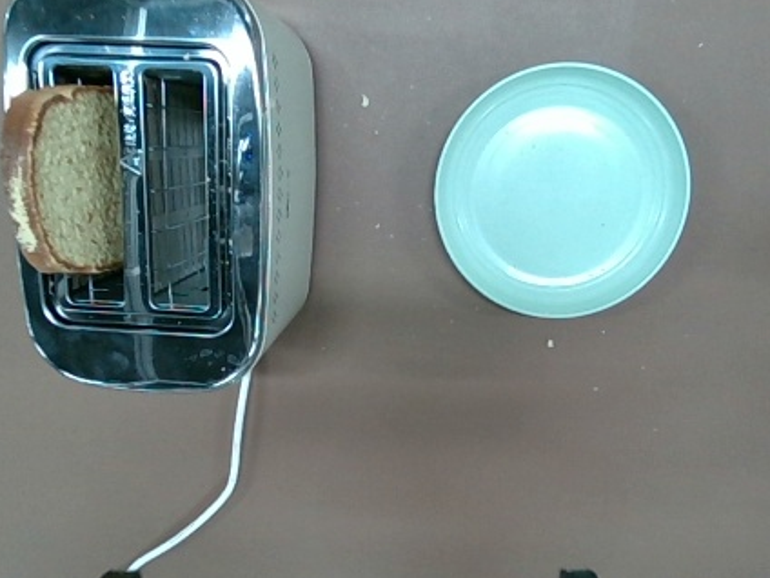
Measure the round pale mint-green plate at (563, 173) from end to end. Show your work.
Actual size ~ 19.9 cm
Opposite edges: (434, 190), (689, 190)
Size in pixels = 689 - 434 = 255 px
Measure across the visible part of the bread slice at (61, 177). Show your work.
Actual size ~ 10.1 cm
Opposite edges: (58, 86), (66, 273)
Size in pixels = sqrt((66 - 58)**2 + (273 - 86)**2) = 187 px
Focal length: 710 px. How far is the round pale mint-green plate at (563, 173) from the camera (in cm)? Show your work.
Distance = focal length * actual size / size in pixels = 710 * 19.9 / 255 = 55.4 cm
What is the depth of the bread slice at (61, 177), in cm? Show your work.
Distance = focal length * actual size / size in pixels = 710 * 10.1 / 187 = 38.3 cm
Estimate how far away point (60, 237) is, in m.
0.39
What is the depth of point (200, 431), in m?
0.64
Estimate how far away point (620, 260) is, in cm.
57.5
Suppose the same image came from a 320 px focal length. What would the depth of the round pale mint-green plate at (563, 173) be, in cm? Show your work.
Distance = focal length * actual size / size in pixels = 320 * 19.9 / 255 = 25.0 cm
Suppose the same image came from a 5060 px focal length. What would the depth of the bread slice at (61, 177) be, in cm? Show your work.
Distance = focal length * actual size / size in pixels = 5060 * 10.1 / 187 = 273.3 cm
